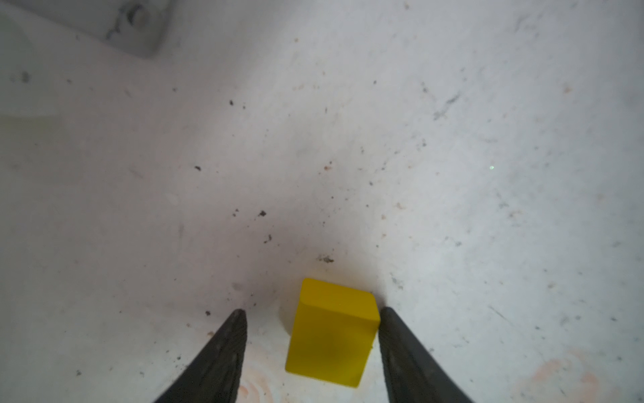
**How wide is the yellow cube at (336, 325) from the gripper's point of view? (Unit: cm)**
3

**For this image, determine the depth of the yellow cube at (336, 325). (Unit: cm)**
8

